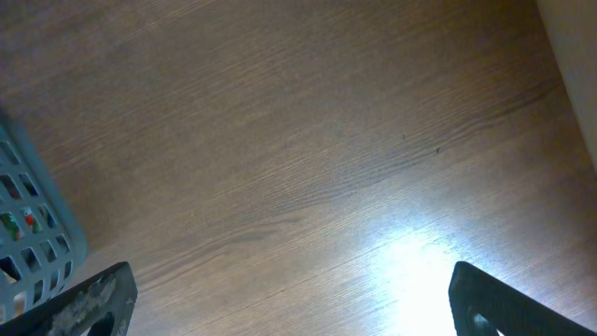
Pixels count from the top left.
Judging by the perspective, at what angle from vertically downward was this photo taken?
6°
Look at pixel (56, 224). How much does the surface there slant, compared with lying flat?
79°
